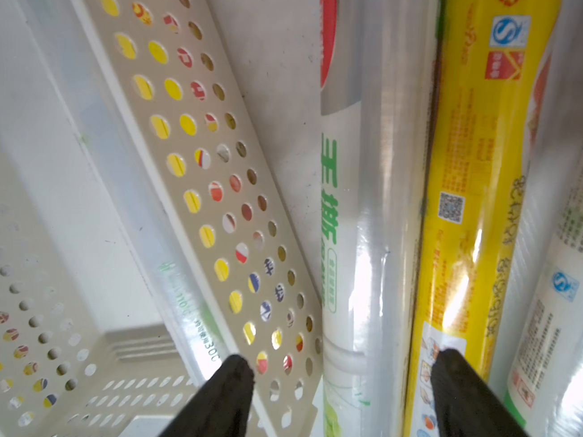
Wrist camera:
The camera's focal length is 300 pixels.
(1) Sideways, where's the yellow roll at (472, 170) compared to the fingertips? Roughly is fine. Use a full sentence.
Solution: Compared with the fingertips, the yellow roll at (472, 170) sits off to the side by 0.05 metres right.
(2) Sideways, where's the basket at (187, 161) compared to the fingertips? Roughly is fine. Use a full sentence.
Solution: Compared with the fingertips, the basket at (187, 161) sits off to the side by 0.07 metres left.
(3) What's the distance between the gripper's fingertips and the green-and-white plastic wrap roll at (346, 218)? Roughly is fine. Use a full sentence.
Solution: The gap from the gripper tips to the green-and-white plastic wrap roll at (346, 218) is around 0.06 metres.
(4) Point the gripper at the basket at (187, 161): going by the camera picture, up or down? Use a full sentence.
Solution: To be aimed dead at the basket at (187, 161), I should move in my camera view up.
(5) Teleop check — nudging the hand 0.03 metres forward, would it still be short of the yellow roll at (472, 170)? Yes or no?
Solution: yes
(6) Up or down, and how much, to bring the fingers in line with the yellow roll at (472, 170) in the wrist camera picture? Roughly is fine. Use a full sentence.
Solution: From the hand camera's perspective, the yellow roll at (472, 170) is offset from the gripper centerline by 0.05 metres up.
